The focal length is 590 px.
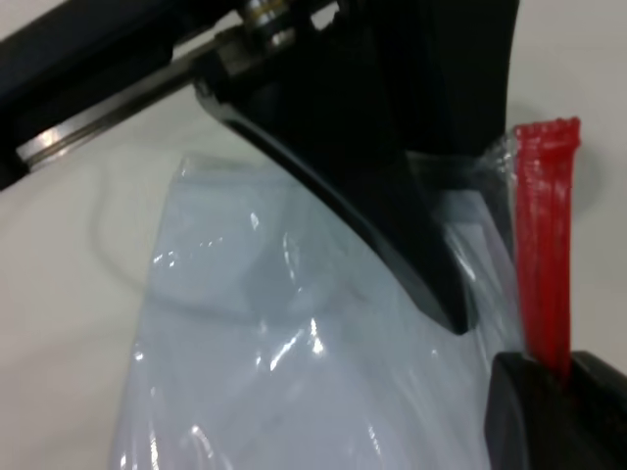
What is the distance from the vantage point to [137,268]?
0.968 feet

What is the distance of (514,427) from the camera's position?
10.1cm

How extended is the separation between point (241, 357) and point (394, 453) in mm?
78

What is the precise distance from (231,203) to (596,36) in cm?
18.6

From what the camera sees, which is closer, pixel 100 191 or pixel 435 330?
pixel 435 330

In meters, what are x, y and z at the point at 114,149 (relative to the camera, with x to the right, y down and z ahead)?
(-0.104, -0.049, 0.321)

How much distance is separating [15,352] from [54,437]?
0.048 m

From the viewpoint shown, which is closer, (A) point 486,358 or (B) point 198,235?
(A) point 486,358

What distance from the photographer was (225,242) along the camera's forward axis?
0.950ft

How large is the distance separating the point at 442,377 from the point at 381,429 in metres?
0.033

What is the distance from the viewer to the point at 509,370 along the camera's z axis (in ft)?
0.385

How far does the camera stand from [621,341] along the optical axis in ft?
0.767

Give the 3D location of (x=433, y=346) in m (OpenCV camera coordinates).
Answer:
(0.053, 0.045, 0.251)

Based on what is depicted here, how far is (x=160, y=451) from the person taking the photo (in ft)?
0.870

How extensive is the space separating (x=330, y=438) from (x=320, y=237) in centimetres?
8.9

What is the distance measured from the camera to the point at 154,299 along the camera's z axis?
0.289 m

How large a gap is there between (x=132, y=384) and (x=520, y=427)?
0.217m

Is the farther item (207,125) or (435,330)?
(207,125)

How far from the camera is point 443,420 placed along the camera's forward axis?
0.789ft

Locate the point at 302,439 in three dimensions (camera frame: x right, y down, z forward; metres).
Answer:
(-0.002, 0.084, 0.252)

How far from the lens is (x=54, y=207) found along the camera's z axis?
319mm
